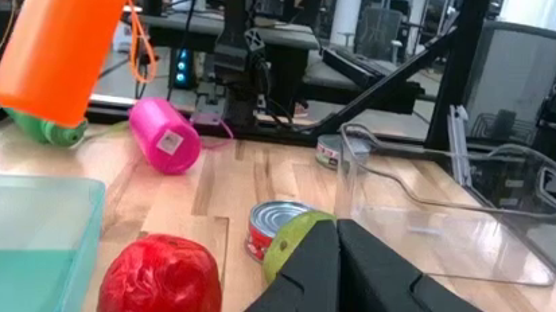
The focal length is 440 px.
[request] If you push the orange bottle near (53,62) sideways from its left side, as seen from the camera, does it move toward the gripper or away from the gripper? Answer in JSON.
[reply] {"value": "toward the gripper"}
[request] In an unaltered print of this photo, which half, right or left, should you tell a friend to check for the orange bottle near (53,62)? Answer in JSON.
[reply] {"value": "left"}
